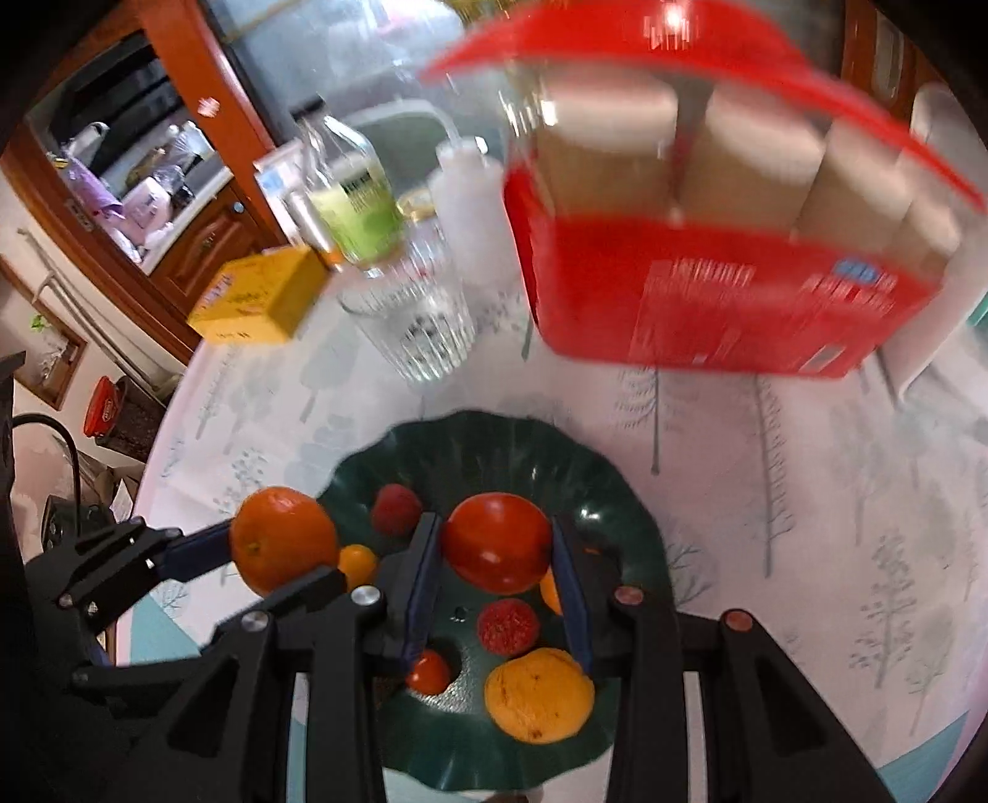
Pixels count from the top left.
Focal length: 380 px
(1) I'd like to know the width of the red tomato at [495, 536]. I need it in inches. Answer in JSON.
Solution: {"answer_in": 1.4}
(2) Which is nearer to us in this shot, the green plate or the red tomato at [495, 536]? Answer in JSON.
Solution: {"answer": "red tomato"}
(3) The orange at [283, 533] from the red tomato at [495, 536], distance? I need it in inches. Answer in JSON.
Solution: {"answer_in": 3.0}
